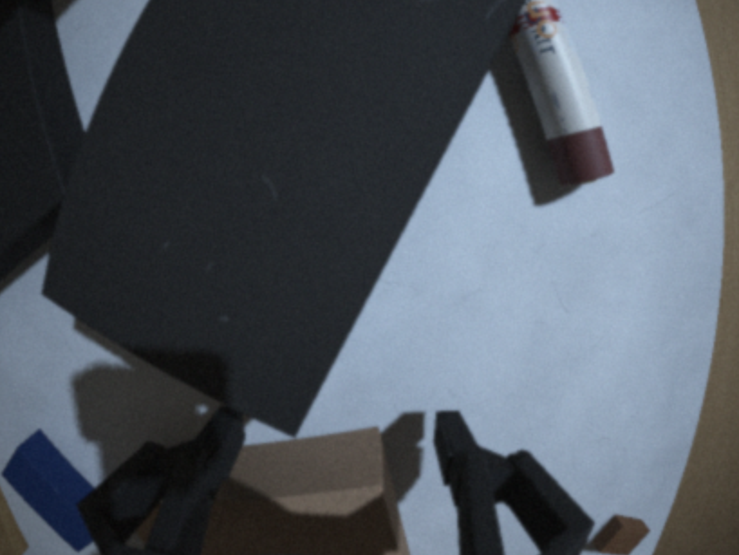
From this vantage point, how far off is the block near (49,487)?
5.8 in
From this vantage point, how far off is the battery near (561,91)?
4.5 in
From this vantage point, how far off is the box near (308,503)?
4.8 in
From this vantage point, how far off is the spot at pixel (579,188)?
5.5 in
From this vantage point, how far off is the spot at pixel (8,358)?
6.1 in
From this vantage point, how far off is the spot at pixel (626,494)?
6.7 in
